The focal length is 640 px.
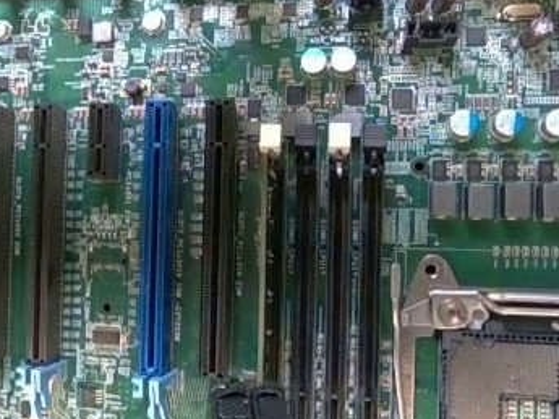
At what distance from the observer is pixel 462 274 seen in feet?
0.67

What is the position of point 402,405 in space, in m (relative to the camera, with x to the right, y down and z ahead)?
(0.035, 0.057, 0.189)

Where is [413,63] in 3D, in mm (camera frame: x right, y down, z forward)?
(42, -46, 210)

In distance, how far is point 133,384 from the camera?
212 mm

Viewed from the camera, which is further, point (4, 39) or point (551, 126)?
point (4, 39)

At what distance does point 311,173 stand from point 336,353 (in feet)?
0.19

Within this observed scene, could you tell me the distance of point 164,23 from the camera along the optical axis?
21.9 cm

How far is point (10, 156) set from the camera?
21.8 cm

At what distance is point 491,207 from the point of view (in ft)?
0.65

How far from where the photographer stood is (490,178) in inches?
8.09

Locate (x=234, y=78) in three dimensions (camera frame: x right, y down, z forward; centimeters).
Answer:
(-1.6, -4.4, 21.6)

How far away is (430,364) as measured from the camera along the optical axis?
0.20 meters

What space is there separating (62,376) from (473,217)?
0.474ft

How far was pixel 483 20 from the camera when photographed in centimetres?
20.9

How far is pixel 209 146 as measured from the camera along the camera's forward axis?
20.5 cm

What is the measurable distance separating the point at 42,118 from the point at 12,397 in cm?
10.0

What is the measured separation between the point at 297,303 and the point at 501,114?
8.4 cm

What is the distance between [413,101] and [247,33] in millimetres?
59

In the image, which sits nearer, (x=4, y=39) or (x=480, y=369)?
(x=480, y=369)

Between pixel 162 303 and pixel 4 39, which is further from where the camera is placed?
pixel 4 39

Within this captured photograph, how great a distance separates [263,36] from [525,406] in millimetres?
142
